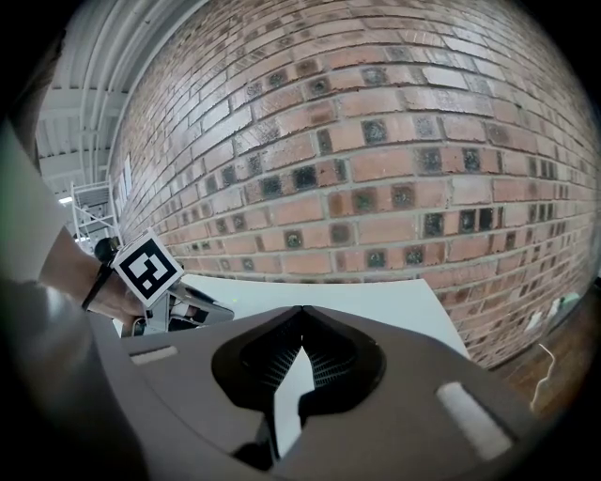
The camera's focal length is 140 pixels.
Q1. What's the depth of point (413, 277) in this frame?
[A] 44 cm
[B] 25 cm
A1. B

Q2. Depth reading at point (250, 118)?
[A] 90 cm
[B] 25 cm
[C] 48 cm
[D] 170 cm
A2. B

Q3. Please give distance of point (250, 118) from point (413, 277).
[A] 33 cm
[B] 49 cm
A3. B

Q4. In this picture, how far from the camera is point (429, 206)?
[A] 41 cm
[B] 20 cm
A4. B

